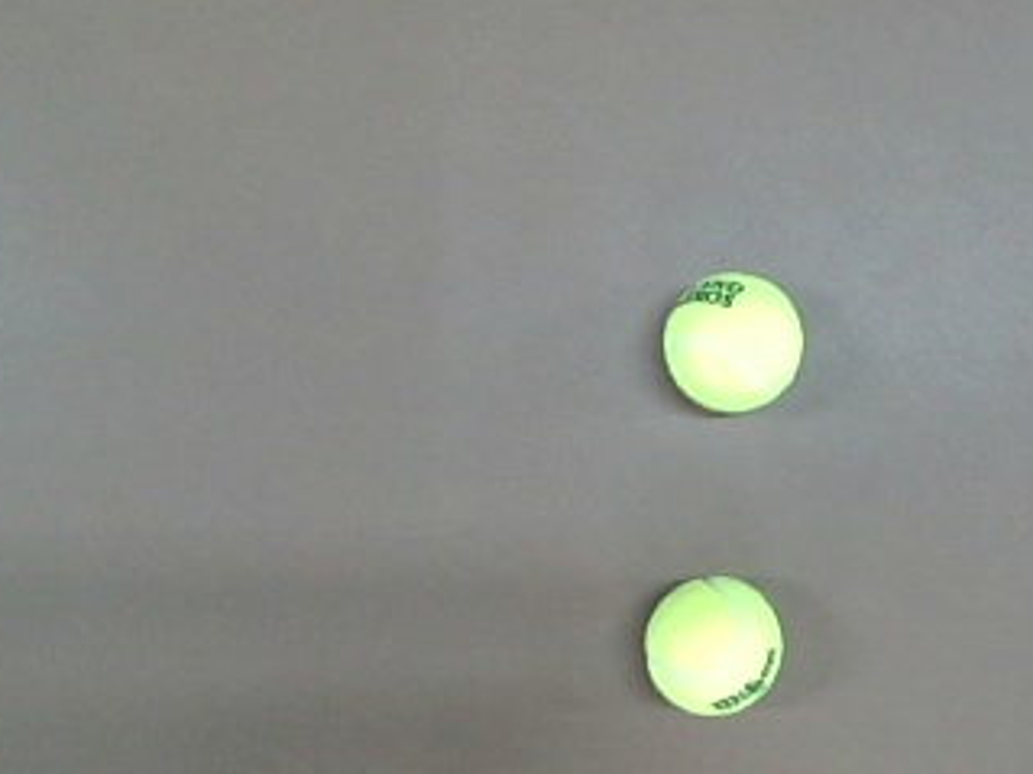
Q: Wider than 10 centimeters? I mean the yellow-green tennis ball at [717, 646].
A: No.
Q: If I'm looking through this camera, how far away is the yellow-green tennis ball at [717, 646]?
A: I'd say 59.4 centimeters.
